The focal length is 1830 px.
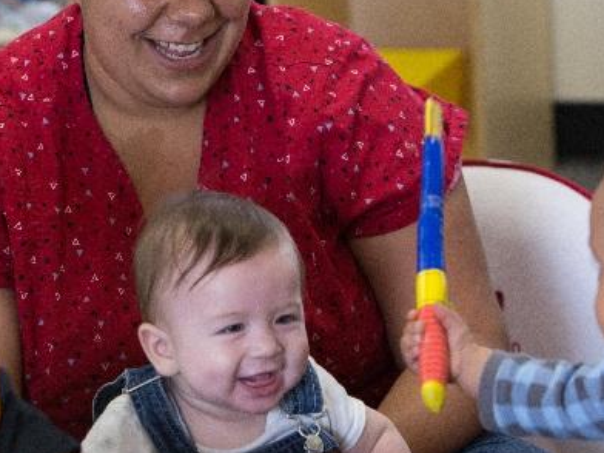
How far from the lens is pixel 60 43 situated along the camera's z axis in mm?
1841

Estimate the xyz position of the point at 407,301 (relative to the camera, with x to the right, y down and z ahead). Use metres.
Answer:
(0.10, 0.07, 1.84)

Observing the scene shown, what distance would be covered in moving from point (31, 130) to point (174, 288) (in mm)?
307

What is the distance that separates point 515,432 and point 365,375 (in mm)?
417

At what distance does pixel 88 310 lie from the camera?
1785mm

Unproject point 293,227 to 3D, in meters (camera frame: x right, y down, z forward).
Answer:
(-0.01, 0.00, 1.81)

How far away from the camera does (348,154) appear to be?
1816mm

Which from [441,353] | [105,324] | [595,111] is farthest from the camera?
[595,111]

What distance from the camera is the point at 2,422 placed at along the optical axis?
4.43 feet

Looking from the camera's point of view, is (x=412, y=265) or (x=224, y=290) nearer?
(x=224, y=290)

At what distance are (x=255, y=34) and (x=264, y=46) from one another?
0.02 m

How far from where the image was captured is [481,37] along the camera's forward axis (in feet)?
12.0

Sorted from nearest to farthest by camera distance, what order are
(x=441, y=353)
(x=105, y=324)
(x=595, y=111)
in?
(x=441, y=353) → (x=105, y=324) → (x=595, y=111)

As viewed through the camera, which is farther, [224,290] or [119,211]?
[119,211]

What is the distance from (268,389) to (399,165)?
0.35 meters

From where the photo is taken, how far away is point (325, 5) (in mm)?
3896

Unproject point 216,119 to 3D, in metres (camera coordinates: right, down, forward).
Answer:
(-0.09, -0.11, 1.84)

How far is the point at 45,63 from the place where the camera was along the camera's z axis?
182cm

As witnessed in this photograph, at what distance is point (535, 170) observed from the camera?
1.90 m

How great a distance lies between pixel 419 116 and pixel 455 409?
0.29 metres

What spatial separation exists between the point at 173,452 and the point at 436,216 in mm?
367

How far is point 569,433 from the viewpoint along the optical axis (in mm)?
1431

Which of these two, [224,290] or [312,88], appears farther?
[312,88]
